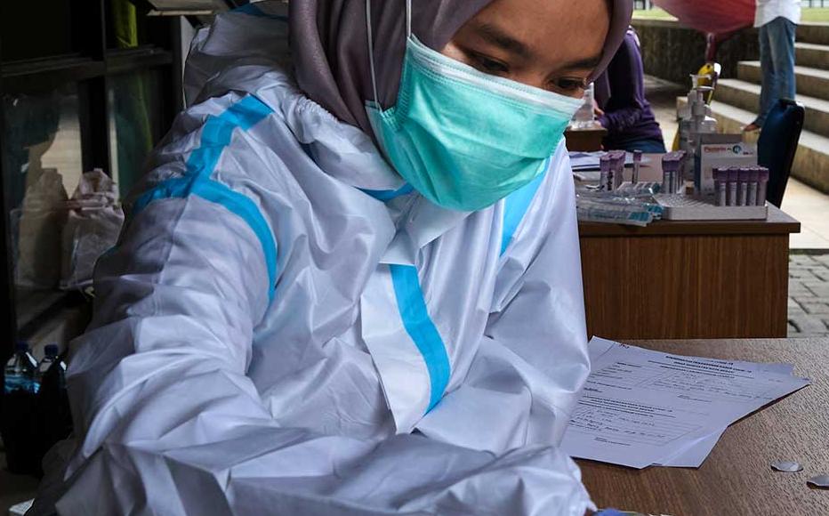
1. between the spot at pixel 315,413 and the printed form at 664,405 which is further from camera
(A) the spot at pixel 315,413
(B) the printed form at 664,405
(B) the printed form at 664,405
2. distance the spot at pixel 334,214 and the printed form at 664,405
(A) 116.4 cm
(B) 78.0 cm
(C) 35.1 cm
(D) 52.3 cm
(D) 52.3 cm
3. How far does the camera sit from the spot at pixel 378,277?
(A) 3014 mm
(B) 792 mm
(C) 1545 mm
(C) 1545 mm
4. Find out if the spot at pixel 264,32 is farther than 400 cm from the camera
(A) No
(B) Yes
(A) No
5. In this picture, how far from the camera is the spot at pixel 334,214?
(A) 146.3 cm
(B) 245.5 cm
(A) 146.3 cm
